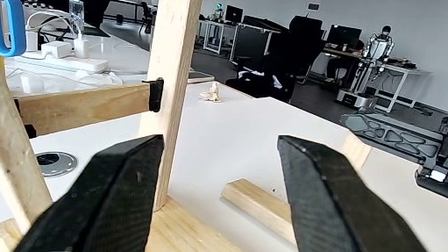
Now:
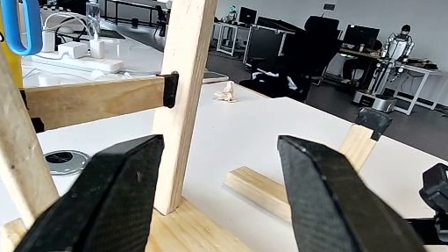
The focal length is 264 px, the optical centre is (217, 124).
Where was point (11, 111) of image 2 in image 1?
[7, 119]
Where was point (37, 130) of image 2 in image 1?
[30, 136]
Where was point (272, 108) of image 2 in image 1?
[257, 108]
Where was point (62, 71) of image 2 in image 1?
[46, 71]
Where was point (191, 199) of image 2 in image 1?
[176, 198]
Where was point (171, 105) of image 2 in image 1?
[156, 110]
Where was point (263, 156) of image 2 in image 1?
[246, 155]
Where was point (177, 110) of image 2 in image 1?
[162, 114]
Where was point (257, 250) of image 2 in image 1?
[238, 244]
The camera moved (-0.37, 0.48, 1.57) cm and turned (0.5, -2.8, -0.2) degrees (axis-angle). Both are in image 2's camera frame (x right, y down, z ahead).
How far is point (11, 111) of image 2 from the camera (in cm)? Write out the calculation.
Same point in image 1: (7, 119)
Lens distortion: small
Corrected for the turn = (7, 119) rotated by (-0.5, 2.8, 0.2) degrees = (27, 121)
Shift in x = 27 - 11 = 16 px
Pixels from centre = 27 - 217 = -190 px
Depth = (focal length * move right - pixels from centre * move ahead) / shift = (264 * (-0.37) - (-190) * 1.57) / 16 = (-97.68 - (-298.3)) / 16 = 200.62 / 16 = 12.5 cm
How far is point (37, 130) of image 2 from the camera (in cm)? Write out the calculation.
Same point in image 1: (30, 136)
Lens distortion: small
Corrected for the turn = (30, 136) rotated by (-0.5, 2.8, 0.2) degrees = (49, 137)
Shift in x = 49 - 37 = 12 px
Pixels from centre = 49 - 217 = -168 px
Depth = (focal length * move right - pixels from centre * move ahead) / shift = (264 * (-0.37) - (-168) * 1.57) / 12 = (-97.68 - (-263.76)) / 12 = 166.08 / 12 = 13.8 cm
